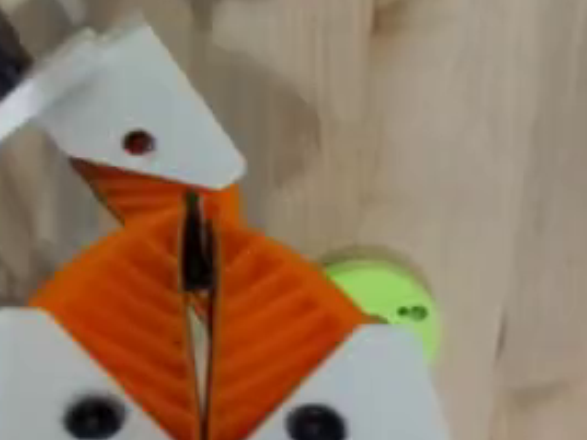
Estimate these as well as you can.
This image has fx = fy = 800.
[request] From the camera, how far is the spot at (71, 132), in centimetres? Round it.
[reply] Around 21 cm
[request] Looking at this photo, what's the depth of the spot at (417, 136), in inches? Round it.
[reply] Around 17 in
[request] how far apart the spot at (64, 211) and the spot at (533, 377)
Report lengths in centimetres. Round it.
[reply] Around 29 cm
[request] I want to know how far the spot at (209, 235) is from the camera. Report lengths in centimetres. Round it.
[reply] Around 18 cm
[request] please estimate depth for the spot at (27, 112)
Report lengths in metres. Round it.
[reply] Around 0.20 m
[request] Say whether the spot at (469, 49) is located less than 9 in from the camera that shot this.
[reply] No
